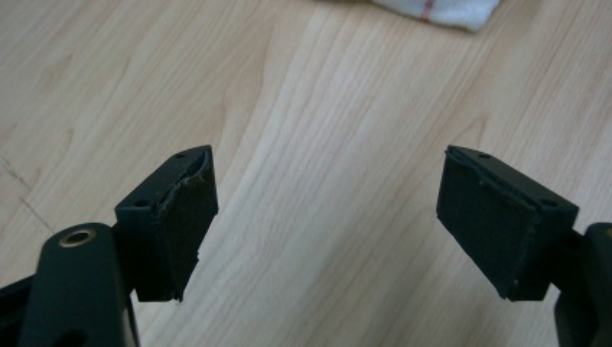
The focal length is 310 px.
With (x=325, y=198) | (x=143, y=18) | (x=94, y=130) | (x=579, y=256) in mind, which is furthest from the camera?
(x=143, y=18)

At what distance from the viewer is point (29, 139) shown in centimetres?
22.5

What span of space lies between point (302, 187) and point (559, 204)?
0.103 metres

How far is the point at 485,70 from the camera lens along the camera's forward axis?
150mm

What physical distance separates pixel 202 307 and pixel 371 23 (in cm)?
17.4

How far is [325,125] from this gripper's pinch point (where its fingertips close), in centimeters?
5.9

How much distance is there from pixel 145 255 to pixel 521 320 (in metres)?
0.126

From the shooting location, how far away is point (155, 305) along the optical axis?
0.498ft

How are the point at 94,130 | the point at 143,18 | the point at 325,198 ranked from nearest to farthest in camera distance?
the point at 325,198
the point at 94,130
the point at 143,18

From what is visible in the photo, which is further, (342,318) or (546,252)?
(342,318)

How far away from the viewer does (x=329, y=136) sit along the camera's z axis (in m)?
0.159

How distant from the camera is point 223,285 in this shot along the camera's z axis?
0.146m

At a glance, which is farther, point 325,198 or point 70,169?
point 70,169

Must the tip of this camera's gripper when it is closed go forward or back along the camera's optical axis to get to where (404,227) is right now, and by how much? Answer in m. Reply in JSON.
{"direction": "forward", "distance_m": 0.026}

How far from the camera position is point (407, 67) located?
0.530ft

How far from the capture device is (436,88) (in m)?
0.153

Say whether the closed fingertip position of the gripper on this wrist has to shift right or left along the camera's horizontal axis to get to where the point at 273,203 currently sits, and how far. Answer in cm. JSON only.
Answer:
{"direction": "left", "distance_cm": 2.1}

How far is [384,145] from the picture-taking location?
149 mm

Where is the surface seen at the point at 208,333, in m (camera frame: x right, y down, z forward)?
(-0.044, 0.071, 0.140)

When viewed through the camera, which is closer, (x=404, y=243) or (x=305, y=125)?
(x=404, y=243)

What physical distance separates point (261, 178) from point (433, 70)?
10.3 centimetres

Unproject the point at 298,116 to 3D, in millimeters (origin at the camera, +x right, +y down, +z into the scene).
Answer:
(-4, -31, 169)

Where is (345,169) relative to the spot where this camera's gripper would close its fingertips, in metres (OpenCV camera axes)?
(0.014, 0.003, 0.043)

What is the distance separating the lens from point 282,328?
0.132 m

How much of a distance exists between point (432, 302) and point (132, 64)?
0.788 ft

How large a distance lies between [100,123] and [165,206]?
180 mm

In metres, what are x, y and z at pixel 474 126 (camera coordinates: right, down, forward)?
(0.076, -0.021, 0.141)
